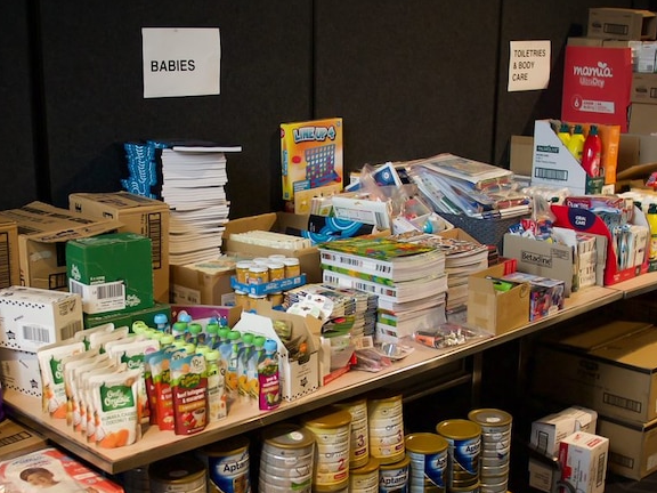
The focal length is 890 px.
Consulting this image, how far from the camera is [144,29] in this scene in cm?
299

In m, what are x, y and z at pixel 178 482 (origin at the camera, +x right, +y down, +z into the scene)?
(-0.37, 0.58, 2.18)

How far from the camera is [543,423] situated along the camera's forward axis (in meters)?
3.51

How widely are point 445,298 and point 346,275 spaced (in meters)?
0.35

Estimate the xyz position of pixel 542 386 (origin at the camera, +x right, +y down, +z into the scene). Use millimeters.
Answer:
(948, 619, 3926)

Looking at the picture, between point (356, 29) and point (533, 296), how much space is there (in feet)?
4.53

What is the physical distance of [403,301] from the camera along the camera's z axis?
2741 mm

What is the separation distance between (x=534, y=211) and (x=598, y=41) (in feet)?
4.78

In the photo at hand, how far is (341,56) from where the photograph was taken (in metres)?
3.64

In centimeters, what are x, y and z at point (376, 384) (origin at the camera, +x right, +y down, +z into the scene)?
(14, 39, 251)

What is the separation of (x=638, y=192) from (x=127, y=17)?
236 centimetres

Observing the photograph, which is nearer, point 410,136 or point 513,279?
point 513,279

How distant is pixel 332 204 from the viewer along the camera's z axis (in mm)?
3348

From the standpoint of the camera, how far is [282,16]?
3394mm

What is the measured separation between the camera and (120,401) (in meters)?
2.01

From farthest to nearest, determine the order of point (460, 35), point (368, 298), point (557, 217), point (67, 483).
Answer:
point (460, 35) → point (557, 217) → point (368, 298) → point (67, 483)

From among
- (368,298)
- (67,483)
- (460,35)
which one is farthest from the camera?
(460,35)

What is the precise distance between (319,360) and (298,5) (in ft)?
5.25

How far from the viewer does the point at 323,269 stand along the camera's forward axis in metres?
2.91

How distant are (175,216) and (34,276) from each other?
1.88 feet

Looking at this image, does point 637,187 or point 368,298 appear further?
point 637,187

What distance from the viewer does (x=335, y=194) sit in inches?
137

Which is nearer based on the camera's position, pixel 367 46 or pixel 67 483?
pixel 67 483
